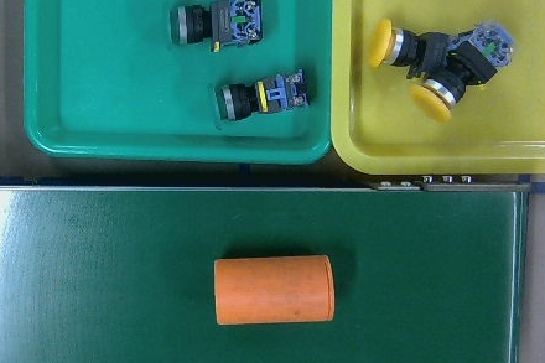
Prompt: Check whether the width of the orange cylinder at <259, 289> is under 10 cm.
Response: Yes

Prompt: The orange cylinder at <259, 289>: how long, in cm?
Response: 8.3 cm

Prompt: depth of the orange cylinder at <259, 289>
In cm, please.
Response: 40.2 cm

